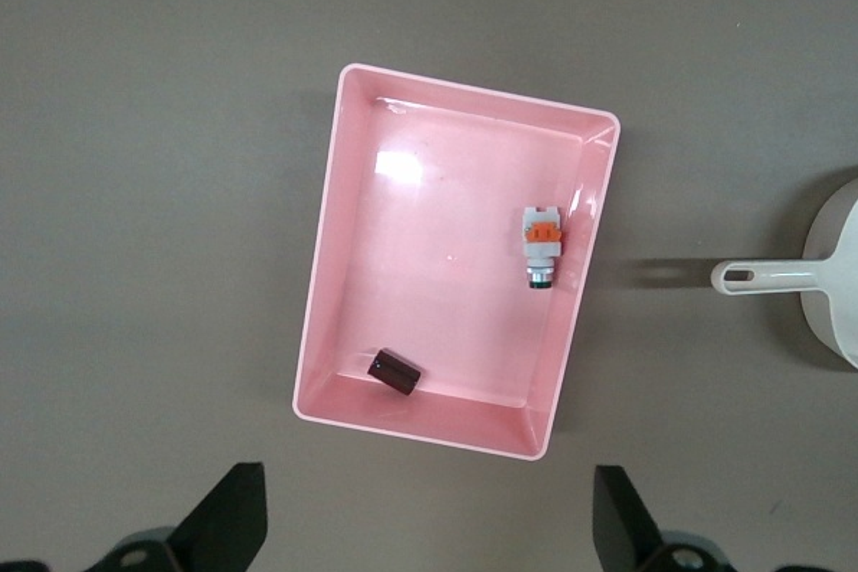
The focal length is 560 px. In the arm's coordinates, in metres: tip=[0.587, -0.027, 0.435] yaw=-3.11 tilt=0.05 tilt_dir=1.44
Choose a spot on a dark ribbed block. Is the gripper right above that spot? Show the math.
Dark ribbed block: at (393, 371)
Where the gripper would land: (458, 291)
Offset right in the image ≈ -0.072 m
Offset up in the image ≈ -0.083 m
Image right, in the arm's axes = (cos(yaw), sin(yaw)) = (cos(-3.11), sin(-3.11)) = (-1.000, -0.032)
Image up, in the arm's axes = (-sin(yaw), cos(yaw)) = (0.032, -1.000)
Move = offset right × image right + offset up × image up = -0.072 × (-1.000, -0.032) + (-0.083) × (0.032, -1.000) = (0.069, 0.085) m
Target = tip + move = (0.587, -0.027) + (0.069, 0.085) = (0.656, 0.058) m
Distance to move = √(0.069² + 0.085²) = 0.109 m
Lined up (within 0.02 m)? 0.109 ≥ 0.02, so no
